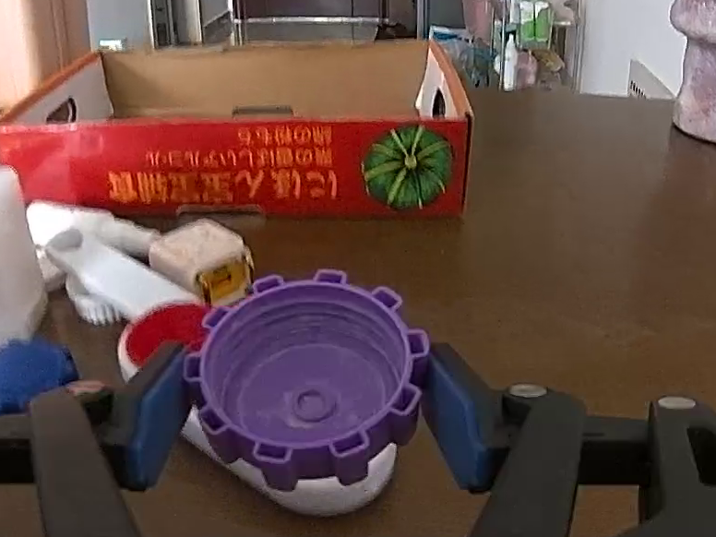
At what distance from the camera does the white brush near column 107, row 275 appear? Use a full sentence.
The white brush near column 107, row 275 is at a depth of 34.6 centimeters.
